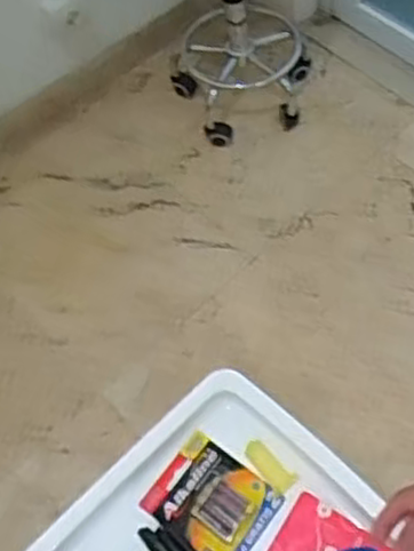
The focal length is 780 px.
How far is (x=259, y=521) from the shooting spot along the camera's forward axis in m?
0.729

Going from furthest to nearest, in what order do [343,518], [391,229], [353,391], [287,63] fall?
[287,63] > [391,229] > [353,391] > [343,518]

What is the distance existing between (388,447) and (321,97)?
77.2cm

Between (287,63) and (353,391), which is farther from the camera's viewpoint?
(287,63)

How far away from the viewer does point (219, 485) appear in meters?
0.744

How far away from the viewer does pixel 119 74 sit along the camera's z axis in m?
1.725

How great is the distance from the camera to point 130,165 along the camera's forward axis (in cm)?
168.2

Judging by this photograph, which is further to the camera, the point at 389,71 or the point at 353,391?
the point at 389,71

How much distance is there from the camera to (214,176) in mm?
1642

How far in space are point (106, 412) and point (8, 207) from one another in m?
0.503

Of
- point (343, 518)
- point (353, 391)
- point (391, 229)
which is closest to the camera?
point (343, 518)

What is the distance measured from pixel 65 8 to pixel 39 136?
0.948ft

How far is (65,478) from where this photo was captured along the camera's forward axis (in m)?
1.403

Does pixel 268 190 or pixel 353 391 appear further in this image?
pixel 268 190

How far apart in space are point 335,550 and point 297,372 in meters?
0.729

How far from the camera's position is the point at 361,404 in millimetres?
1391

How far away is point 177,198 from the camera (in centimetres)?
163.2

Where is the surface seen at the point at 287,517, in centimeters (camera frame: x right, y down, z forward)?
(7.3, 21.2, 72.9)

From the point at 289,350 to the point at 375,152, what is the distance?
48.4cm

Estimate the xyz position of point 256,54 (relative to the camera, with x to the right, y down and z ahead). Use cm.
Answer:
(10.5, -47.7, 165.1)

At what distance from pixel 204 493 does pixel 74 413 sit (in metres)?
0.745

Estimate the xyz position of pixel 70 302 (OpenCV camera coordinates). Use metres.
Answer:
(-0.259, 0.048, 1.555)

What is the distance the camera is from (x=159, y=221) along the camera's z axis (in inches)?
63.32
